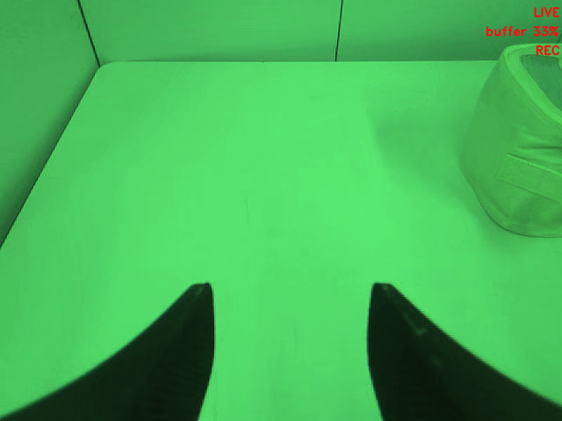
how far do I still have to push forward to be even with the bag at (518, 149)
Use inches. 11.3 in in the pointing direction.
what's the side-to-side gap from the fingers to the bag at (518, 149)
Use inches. 8.3 in to the right, roughly.
